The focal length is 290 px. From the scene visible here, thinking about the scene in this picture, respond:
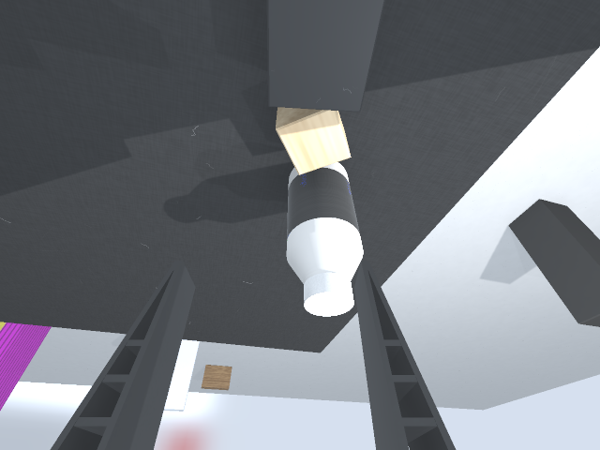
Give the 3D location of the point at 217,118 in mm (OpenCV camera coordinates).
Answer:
(-61, -78, 211)

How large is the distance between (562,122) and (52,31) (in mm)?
1531

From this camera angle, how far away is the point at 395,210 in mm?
280

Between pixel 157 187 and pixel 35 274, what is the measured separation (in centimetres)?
23.9

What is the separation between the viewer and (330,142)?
7.21 inches

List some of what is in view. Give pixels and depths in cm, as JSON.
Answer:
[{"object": "cube", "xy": [312, 137], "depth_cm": 18.1}, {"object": "bottle", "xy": [323, 238], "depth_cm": 17.7}, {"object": "block", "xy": [321, 52], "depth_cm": 13.5}]

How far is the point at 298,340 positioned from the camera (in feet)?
1.664

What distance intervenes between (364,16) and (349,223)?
0.365 feet

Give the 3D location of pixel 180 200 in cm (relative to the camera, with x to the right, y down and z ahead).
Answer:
(-11.2, -2.3, 26.7)

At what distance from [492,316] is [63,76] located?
9.362 ft

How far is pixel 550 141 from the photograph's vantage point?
3.855 feet

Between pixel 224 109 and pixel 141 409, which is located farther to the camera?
pixel 224 109

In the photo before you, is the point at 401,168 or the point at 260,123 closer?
the point at 260,123

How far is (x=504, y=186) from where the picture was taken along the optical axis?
4.405 feet

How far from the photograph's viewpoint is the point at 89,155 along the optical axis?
23.2 centimetres

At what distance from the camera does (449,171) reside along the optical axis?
0.247m

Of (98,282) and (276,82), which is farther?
(98,282)

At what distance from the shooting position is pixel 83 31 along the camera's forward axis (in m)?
0.171
